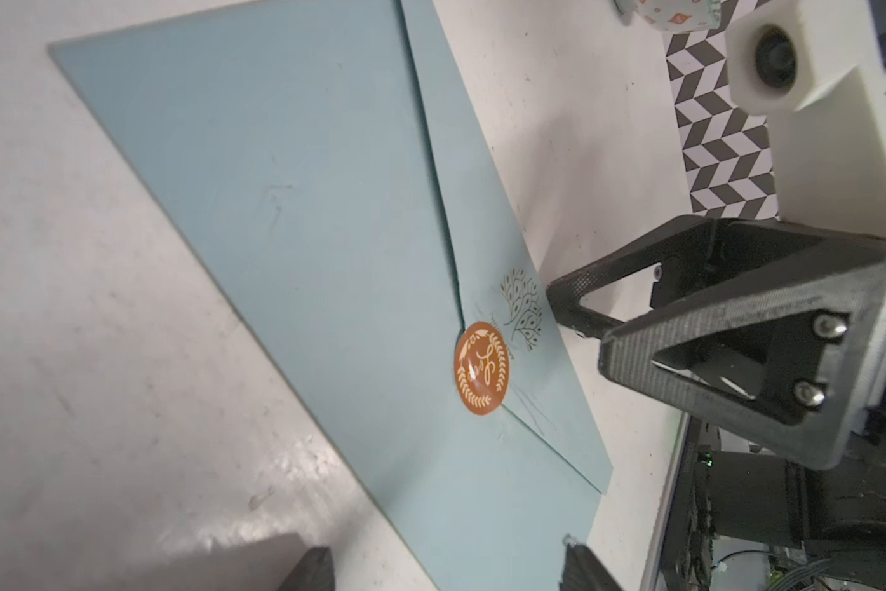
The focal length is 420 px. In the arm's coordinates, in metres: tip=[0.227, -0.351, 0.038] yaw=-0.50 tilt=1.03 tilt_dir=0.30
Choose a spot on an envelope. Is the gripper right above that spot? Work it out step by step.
Envelope: at (290, 121)
Spot straight below the gripper: (354, 534)
Error right in the picture ≈ -0.029 m
Error up in the picture ≈ 0.095 m
Picture right, in the arm's axes = (cos(yaw), sin(yaw)) = (cos(-0.50), sin(-0.50)) = (0.878, -0.479)
Picture up, in the arm's axes = (-sin(yaw), cos(yaw)) = (0.479, 0.878)
Move = error right × picture right + error up × picture up = -0.029 × (0.878, -0.479) + 0.095 × (0.479, 0.878) = (0.020, 0.097) m
Target = tip + move = (0.227, -0.351) + (0.020, 0.097) = (0.247, -0.254) m
Distance to move = √(0.020² + 0.097²) = 0.099 m
Lined up (within 0.02 m)? 0.099 ≥ 0.02, so no
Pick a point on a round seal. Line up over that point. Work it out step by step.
Round seal: at (481, 356)
Spot straight below the gripper: (354, 534)
Error right in the picture ≈ 0.052 m
Error up in the picture ≈ 0.047 m
Picture right, in the arm's axes = (cos(yaw), sin(yaw)) = (cos(-0.50), sin(-0.50)) = (0.878, -0.479)
Picture up, in the arm's axes = (-sin(yaw), cos(yaw)) = (0.479, 0.878)
Move = error right × picture right + error up × picture up = 0.052 × (0.878, -0.479) + 0.047 × (0.479, 0.878) = (0.068, 0.016) m
Target = tip + move = (0.227, -0.351) + (0.068, 0.016) = (0.295, -0.335) m
Distance to move = √(0.068² + 0.016²) = 0.070 m
Lined up before moving (within 0.02 m)? 0.070 ≥ 0.02, so no
